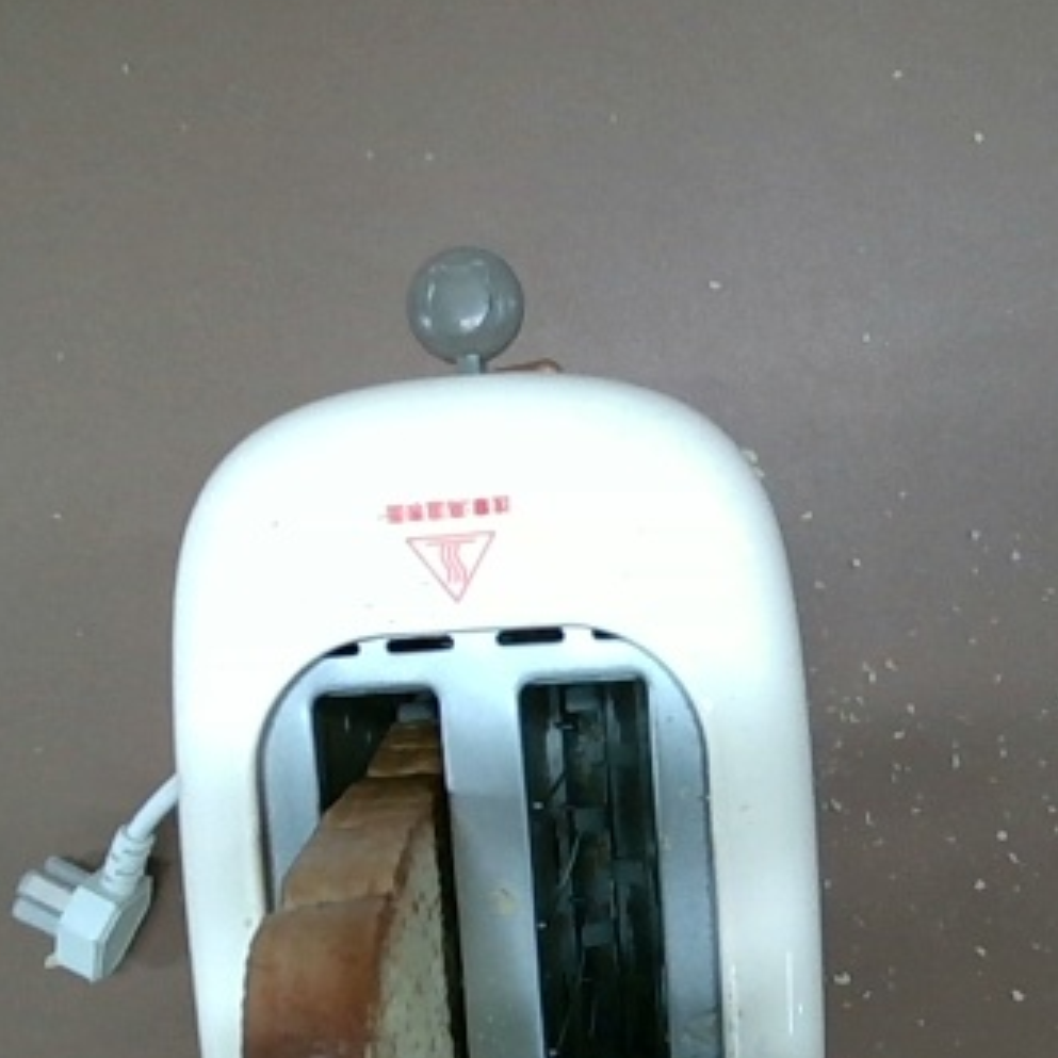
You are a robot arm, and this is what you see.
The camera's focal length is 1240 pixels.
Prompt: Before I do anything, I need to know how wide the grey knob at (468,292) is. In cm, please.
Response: About 2.4cm across.

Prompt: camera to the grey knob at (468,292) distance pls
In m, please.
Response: 0.253m, roughly.

